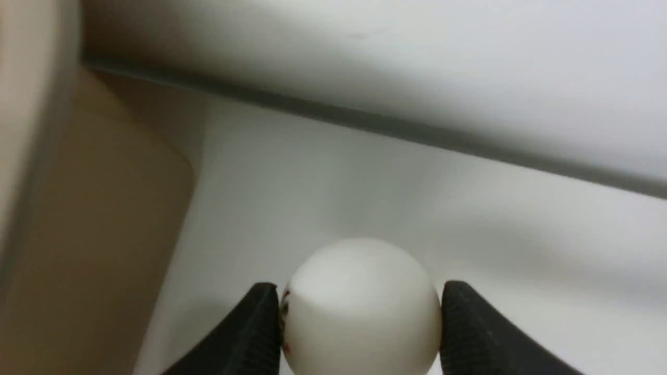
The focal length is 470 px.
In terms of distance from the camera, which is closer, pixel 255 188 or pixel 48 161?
pixel 48 161

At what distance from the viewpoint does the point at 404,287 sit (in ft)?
0.368

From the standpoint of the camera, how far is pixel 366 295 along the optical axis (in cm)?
10.9

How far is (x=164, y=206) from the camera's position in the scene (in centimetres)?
14.7

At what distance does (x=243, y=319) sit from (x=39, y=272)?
0.046 metres

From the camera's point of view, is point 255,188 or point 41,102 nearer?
point 41,102

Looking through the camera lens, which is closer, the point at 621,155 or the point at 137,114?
the point at 621,155

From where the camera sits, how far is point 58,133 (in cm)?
8.1

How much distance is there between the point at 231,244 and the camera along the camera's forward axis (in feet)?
0.566

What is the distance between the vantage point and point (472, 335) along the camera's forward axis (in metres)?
0.093

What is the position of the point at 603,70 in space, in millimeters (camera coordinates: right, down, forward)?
(54, -26, 100)

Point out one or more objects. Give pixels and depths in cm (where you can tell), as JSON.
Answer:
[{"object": "bin", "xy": [105, 235]}, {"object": "ball", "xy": [362, 312], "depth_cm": 10.7}]

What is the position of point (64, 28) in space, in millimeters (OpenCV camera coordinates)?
(-47, -28, 80)

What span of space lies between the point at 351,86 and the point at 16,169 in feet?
0.310

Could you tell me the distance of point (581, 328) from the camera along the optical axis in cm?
13.6

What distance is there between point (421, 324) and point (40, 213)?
8.6 centimetres

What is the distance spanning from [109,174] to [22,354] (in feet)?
0.145

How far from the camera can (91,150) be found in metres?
0.110
